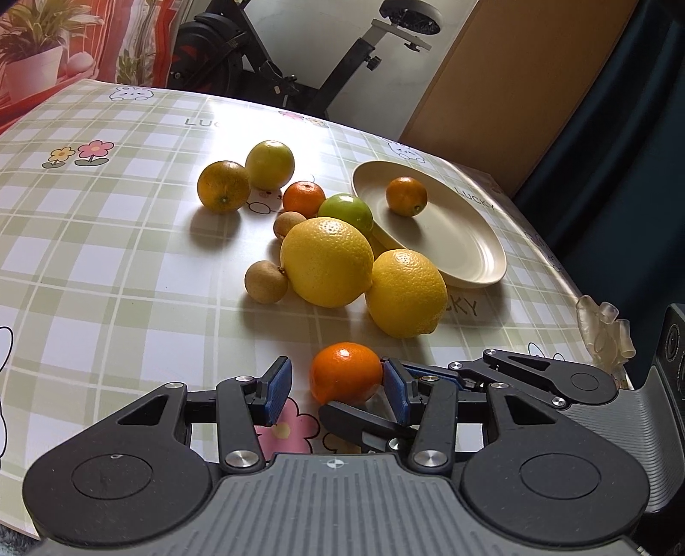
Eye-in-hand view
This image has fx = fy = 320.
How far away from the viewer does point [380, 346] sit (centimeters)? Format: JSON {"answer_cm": 21.4}
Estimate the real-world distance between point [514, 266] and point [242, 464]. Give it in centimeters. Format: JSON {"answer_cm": 41.8}
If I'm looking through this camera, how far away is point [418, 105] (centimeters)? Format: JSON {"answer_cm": 61.4}
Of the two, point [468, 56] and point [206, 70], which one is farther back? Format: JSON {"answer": "point [206, 70]"}
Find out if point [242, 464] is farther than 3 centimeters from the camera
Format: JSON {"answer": true}
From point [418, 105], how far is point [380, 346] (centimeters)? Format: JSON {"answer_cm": 62.1}
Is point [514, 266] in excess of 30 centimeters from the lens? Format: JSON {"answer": true}
